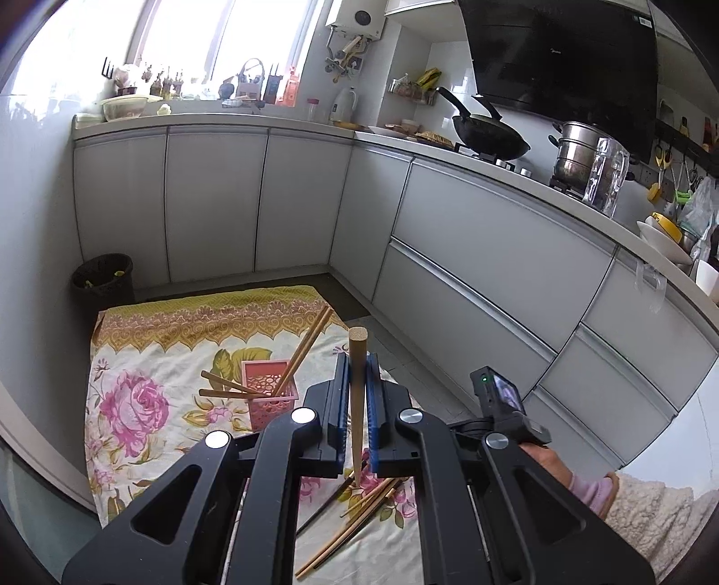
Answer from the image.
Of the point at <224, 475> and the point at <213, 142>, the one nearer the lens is the point at <224, 475>.
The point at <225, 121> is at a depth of 30.7 inches.
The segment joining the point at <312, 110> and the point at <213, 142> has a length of 32.1 inches.
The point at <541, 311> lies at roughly 24.7 inches from the camera.
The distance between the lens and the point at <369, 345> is 44.3 inches.
